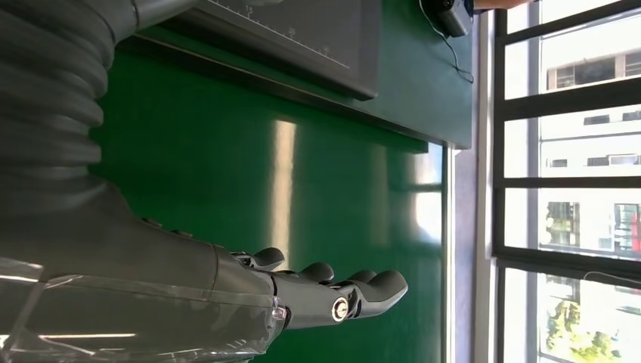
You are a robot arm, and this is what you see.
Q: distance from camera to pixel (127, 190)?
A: 25.5cm
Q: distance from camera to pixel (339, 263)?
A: 42.9cm
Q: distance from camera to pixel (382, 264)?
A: 49.7cm
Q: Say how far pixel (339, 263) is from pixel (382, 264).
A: 9.8cm
